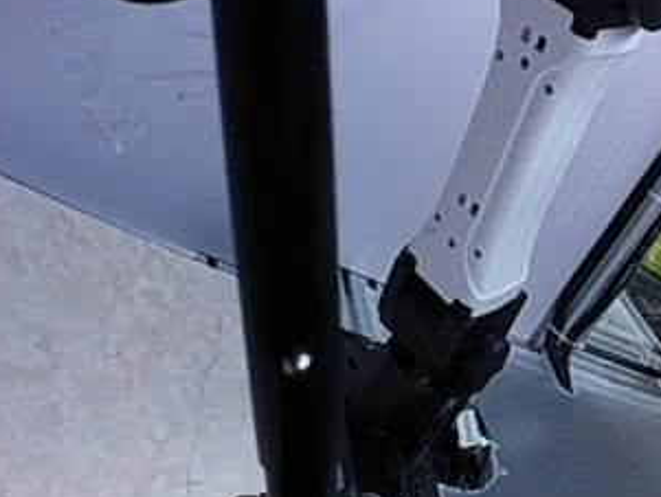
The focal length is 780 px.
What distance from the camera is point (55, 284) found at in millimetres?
513

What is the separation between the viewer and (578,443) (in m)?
0.689

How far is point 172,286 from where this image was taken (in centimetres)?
58.6

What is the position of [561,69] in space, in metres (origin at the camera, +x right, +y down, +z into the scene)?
(0.114, -0.085, 0.362)

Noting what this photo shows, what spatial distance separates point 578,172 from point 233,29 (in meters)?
0.721

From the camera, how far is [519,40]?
0.370m

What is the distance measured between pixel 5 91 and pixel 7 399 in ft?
1.064

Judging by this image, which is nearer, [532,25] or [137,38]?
[532,25]

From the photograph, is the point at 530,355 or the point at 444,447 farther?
the point at 530,355

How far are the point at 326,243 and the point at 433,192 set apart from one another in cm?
69.2

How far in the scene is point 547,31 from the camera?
355 millimetres

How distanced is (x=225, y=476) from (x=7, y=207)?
265mm

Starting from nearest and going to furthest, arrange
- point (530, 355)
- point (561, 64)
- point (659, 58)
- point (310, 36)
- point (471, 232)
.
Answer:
1. point (310, 36)
2. point (561, 64)
3. point (471, 232)
4. point (659, 58)
5. point (530, 355)

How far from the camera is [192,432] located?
0.468 m

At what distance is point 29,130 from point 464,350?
42.0 cm

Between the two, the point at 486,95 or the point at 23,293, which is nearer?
the point at 486,95

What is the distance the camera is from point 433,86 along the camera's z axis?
2.241 ft

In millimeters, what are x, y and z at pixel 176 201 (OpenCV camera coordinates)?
(-140, -42, 697)

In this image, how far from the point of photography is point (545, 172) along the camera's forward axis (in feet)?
1.342

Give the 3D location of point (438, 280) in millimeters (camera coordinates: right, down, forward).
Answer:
(65, 20, 472)

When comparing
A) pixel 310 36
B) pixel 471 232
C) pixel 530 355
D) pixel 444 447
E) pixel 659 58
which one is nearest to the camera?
pixel 310 36

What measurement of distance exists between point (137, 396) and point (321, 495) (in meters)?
0.425

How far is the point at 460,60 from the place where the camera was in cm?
67.2
